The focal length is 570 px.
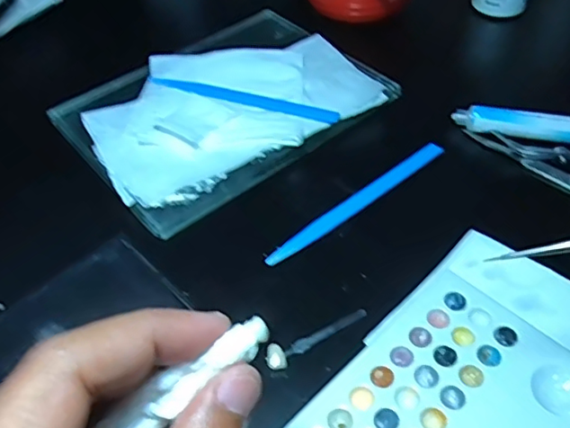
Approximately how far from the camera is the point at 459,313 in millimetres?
273

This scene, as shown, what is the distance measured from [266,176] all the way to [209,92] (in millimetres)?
80

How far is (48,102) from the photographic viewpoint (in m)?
0.501

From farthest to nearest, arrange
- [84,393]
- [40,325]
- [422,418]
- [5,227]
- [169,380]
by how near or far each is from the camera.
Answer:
[5,227]
[40,325]
[422,418]
[169,380]
[84,393]

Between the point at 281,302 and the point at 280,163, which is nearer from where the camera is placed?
the point at 281,302

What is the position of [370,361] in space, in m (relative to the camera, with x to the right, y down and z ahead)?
(0.039, 0.068, 0.262)

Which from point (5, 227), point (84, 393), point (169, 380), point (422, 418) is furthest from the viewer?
point (5, 227)

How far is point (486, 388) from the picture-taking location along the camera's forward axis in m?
0.248

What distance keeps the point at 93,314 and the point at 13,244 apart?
0.856 feet

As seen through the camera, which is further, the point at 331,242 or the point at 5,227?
the point at 5,227

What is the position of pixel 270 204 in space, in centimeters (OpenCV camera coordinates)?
(-0.9, -0.6, 34.6)

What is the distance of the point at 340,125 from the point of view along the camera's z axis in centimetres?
37.4

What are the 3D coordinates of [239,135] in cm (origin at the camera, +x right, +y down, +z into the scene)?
(-2.9, -5.0, 36.3)

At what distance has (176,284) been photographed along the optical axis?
29.8 centimetres

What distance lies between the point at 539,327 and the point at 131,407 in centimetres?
19.6

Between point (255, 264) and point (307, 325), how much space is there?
4.7cm

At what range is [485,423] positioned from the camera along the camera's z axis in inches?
9.39

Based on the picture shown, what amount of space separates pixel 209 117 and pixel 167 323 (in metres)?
0.241

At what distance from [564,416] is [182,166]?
9.39 inches

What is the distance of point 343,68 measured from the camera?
407 mm

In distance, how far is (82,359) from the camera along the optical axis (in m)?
0.130

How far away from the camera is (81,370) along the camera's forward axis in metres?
0.129

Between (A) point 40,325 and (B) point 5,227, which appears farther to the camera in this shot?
(B) point 5,227
